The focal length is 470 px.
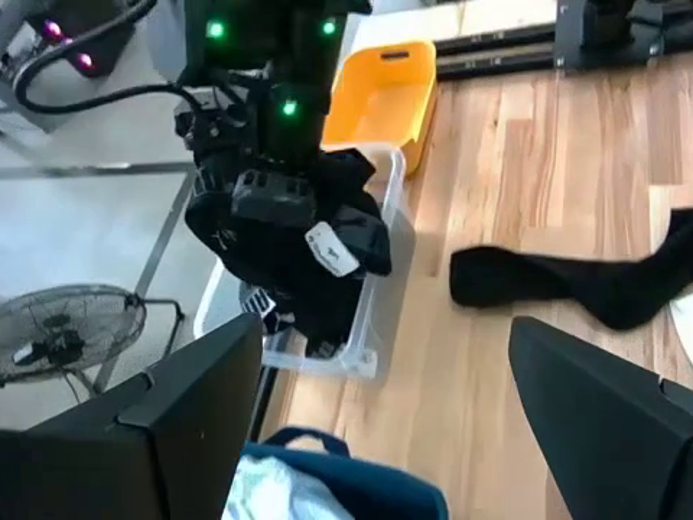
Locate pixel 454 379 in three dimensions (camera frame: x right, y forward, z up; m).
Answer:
(0.118, 0.513, -0.131)

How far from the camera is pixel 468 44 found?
727 millimetres

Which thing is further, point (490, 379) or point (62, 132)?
point (62, 132)

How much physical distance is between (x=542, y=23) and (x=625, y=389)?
0.766 metres

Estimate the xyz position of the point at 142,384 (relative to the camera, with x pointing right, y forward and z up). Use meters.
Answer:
(-0.031, 0.071, -0.019)

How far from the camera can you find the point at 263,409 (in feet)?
1.886

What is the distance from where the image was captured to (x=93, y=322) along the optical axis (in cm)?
152.4

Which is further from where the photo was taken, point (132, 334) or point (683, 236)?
point (132, 334)

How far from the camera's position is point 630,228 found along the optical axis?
0.518m

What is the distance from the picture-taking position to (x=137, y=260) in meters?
2.115

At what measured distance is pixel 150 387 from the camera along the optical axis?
0.070 metres

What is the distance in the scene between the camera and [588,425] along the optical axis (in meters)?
0.078

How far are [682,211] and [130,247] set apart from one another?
2172mm

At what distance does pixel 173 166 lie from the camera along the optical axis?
2360 mm

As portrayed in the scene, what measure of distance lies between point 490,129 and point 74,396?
6.257 ft

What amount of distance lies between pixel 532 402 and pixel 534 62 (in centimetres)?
69.2

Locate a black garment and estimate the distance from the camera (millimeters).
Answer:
[303,291], 444 millimeters

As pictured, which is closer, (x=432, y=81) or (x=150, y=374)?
(x=150, y=374)
